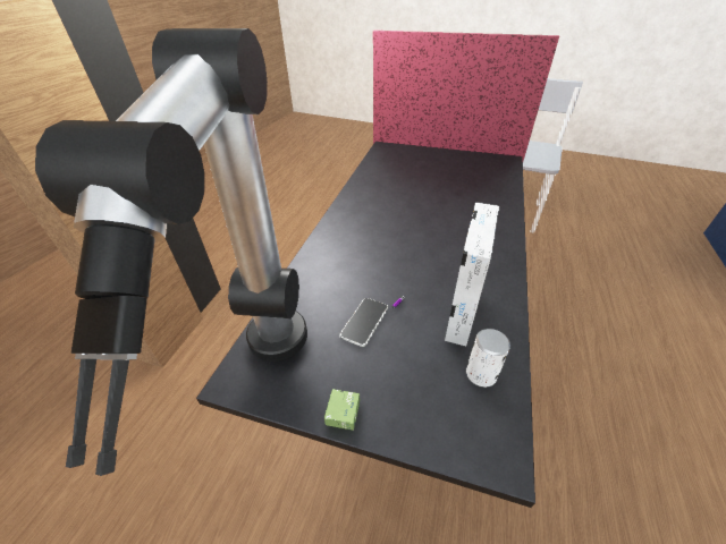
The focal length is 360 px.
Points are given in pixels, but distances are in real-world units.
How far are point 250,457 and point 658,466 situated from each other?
5.107 ft

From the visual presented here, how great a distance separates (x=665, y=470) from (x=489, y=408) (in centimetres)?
116.0

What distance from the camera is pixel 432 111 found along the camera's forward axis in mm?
1609

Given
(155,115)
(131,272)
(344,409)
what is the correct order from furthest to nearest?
(344,409), (155,115), (131,272)

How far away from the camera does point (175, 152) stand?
0.394 meters

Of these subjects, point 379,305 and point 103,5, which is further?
point 103,5

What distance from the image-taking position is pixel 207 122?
0.463 m

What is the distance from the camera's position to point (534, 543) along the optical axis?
3.945ft

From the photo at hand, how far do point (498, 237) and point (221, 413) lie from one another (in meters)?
1.326

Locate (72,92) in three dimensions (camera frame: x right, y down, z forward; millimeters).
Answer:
(-907, -560, 1133)

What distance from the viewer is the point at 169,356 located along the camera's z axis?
1764 mm

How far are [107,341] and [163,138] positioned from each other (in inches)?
8.25

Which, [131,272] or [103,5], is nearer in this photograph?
[131,272]

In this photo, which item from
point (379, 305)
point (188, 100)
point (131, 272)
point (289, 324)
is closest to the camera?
point (131, 272)

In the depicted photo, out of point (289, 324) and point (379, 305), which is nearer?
point (289, 324)

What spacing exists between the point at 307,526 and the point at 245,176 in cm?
122.5

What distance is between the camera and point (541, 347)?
70.18 inches

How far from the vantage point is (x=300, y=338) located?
2.777 feet

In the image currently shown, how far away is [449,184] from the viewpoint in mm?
1445

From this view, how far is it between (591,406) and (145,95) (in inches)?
72.49

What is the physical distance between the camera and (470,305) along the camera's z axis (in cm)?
77.3

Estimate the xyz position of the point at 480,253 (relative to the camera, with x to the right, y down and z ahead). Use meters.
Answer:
(0.223, -0.036, 0.692)

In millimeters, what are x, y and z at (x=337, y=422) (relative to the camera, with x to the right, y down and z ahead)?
(-50, 292, 707)
